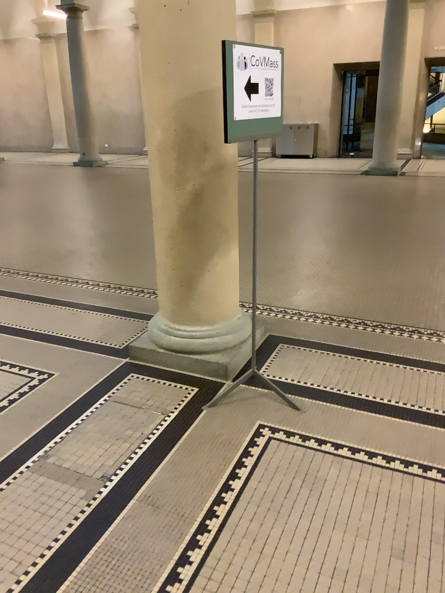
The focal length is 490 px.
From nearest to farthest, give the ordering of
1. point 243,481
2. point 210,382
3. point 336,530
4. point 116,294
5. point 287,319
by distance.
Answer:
point 336,530 → point 243,481 → point 210,382 → point 287,319 → point 116,294

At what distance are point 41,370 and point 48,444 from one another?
0.80m

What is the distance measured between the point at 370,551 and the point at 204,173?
2005mm

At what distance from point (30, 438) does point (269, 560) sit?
4.47ft

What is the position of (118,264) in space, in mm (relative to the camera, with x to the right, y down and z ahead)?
(-1049, -263, 4996)

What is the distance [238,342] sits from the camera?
10.4 feet

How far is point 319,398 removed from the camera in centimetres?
278

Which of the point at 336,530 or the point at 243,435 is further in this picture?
the point at 243,435

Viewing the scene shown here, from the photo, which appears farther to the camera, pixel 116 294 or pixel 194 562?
pixel 116 294

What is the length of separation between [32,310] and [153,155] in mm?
1975

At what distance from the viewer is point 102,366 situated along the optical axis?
10.5ft

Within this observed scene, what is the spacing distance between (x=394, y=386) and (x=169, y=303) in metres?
1.45

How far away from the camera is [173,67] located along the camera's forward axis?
2605 millimetres

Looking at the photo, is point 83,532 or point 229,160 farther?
point 229,160

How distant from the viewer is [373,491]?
6.93 feet

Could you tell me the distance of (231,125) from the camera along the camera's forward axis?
215cm

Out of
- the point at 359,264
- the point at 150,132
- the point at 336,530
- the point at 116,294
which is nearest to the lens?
the point at 336,530

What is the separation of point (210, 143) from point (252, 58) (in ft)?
1.92

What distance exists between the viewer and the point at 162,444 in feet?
7.97

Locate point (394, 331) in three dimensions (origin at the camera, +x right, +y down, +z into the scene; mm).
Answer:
(1242, 297, 3543)

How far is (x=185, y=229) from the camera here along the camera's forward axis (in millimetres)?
2887

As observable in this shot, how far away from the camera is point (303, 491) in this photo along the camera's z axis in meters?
2.12

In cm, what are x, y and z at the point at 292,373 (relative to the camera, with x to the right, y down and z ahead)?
(44, 52, 307)
